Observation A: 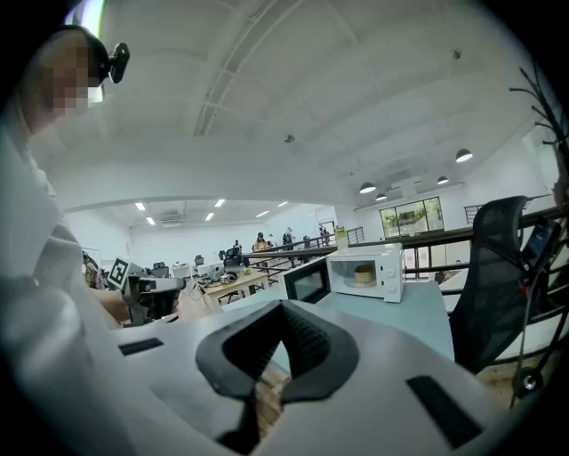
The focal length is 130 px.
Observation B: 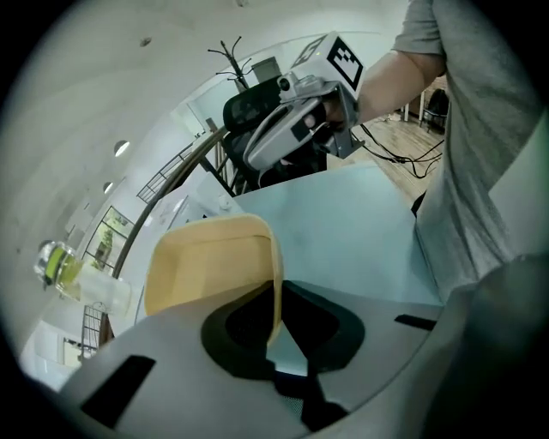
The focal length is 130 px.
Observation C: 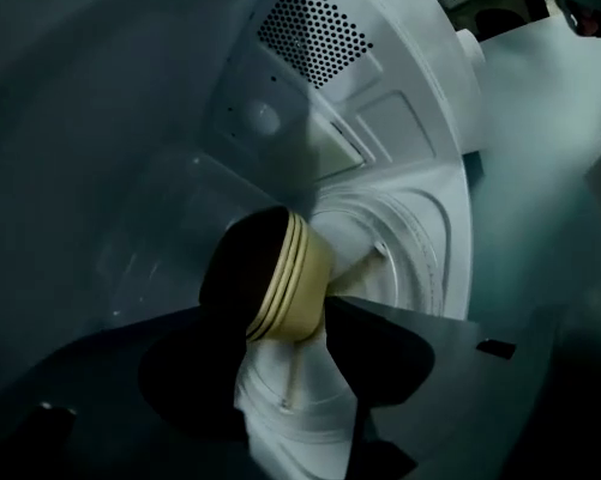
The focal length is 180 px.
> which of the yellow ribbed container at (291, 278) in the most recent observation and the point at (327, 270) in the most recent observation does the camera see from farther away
the point at (327, 270) in the most recent observation
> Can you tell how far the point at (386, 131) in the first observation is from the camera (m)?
2.70 meters
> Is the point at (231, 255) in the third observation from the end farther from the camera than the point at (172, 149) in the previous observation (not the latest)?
no
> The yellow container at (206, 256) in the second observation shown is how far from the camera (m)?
0.15 meters
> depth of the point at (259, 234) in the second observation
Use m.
0.14 meters
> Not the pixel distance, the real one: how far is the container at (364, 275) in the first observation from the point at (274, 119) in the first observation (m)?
3.12 meters
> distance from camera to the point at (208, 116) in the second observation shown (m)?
3.28 meters
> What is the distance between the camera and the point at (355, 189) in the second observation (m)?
0.41 meters
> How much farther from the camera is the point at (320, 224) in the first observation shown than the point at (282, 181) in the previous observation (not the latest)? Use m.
5.16 meters
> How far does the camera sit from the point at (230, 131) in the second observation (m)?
0.54 meters
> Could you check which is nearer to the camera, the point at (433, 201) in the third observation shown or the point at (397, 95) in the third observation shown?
the point at (397, 95) in the third observation shown
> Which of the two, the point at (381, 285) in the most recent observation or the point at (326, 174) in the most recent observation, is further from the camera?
the point at (326, 174) in the most recent observation
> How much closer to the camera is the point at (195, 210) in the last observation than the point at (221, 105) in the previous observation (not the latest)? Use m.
2.92 meters
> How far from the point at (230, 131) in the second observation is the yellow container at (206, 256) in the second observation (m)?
0.63 meters
